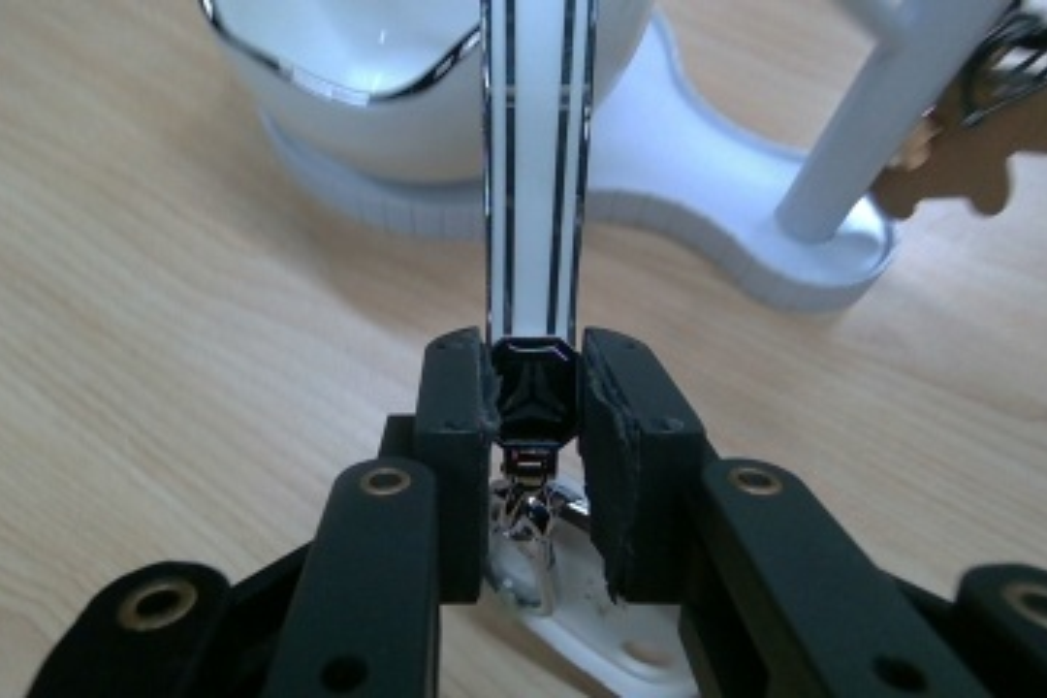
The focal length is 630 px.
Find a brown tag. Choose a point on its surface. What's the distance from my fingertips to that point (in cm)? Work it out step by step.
Where the fingertips would meet: pixel (531, 385), depth ~ 11.2 cm
Brown tag: pixel (1036, 123), depth ~ 15.8 cm
Forward = object depth - fingertip depth = 15.8 - 11.2 = 4.6 cm
Right of the fingertips ~ 13.1 cm
Down from the fingertips ~ -6.3 cm
Distance = sqrt(forward**2 + right**2 + down**2) = sqrt(4.6**2 + 13.1**2 + (-6.3)**2) = 15.2 cm
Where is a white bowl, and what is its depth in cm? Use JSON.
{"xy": [362, 71], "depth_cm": 23.2}
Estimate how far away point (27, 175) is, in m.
0.23
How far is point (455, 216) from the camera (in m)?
0.21
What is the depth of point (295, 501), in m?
0.18
